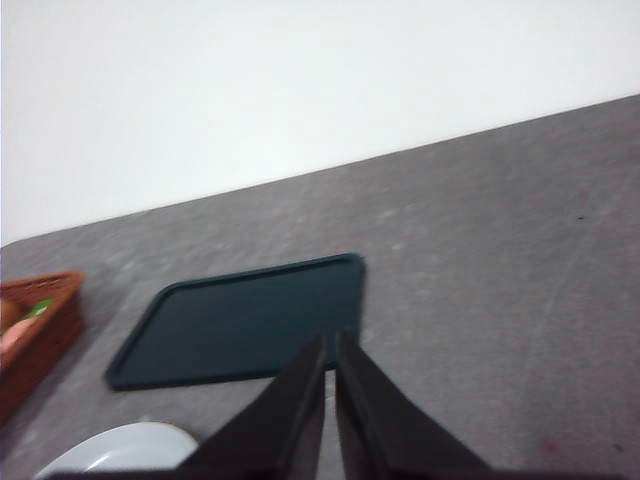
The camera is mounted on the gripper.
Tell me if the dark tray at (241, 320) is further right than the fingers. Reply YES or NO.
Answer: NO
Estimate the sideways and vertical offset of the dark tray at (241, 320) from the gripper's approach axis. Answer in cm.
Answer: left: 9.2 cm / down: 18.2 cm
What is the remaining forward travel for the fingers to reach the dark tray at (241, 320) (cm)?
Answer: 31.1 cm
